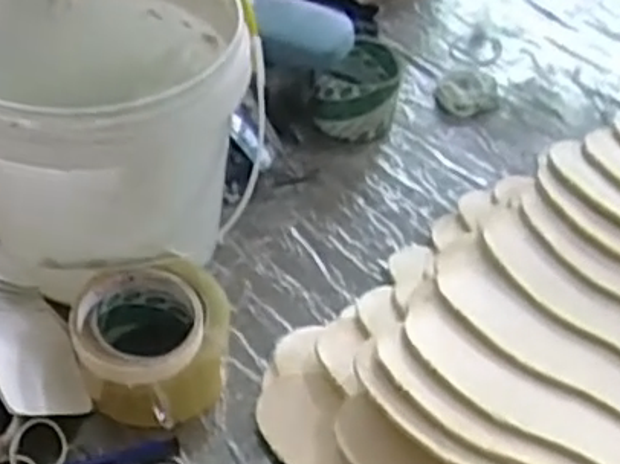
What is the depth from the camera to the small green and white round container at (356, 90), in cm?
80.3
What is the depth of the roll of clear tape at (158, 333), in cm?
59.1
